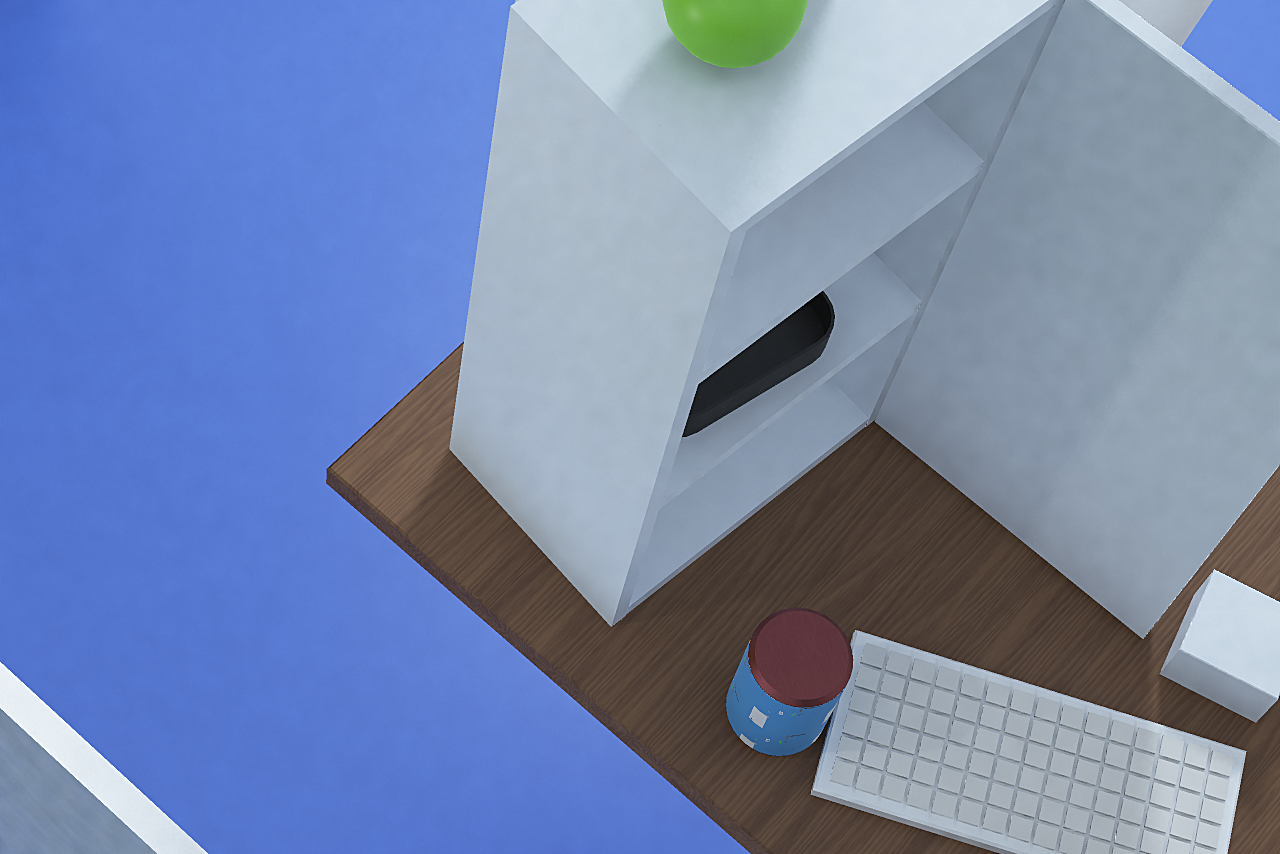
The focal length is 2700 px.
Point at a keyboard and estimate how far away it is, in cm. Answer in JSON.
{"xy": [1018, 762], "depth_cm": 196.0}
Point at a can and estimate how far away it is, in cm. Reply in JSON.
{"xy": [789, 681], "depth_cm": 186.2}
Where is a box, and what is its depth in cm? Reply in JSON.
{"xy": [1229, 647], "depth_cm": 198.1}
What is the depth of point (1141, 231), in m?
1.686
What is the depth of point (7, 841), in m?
1.915
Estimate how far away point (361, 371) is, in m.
3.092
